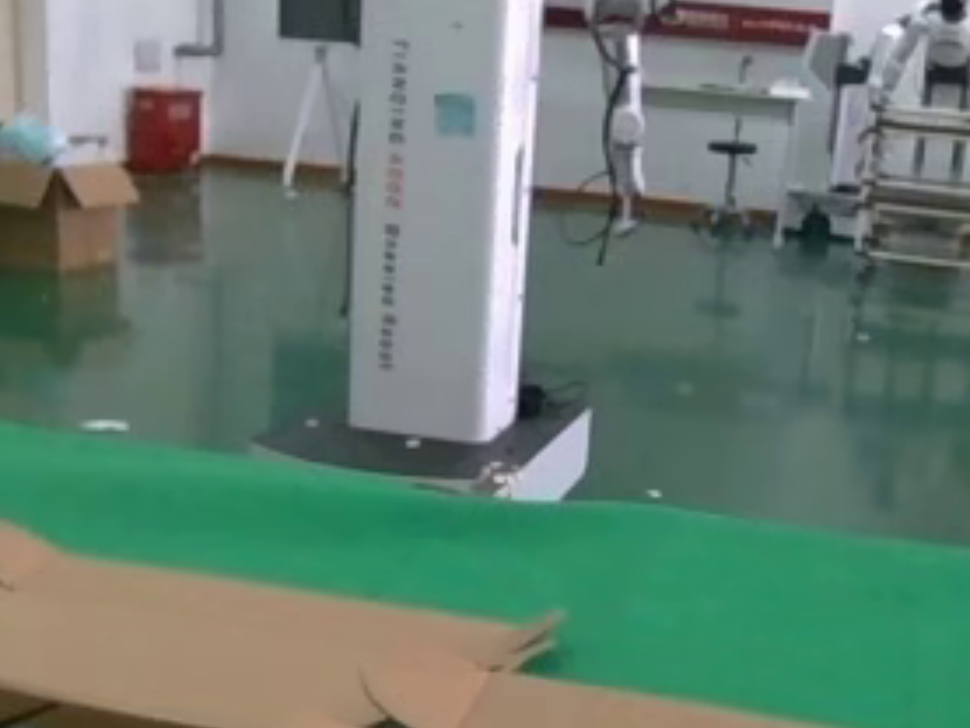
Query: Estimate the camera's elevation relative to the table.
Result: 0.271 m
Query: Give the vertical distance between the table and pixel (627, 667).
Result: 0.000 m
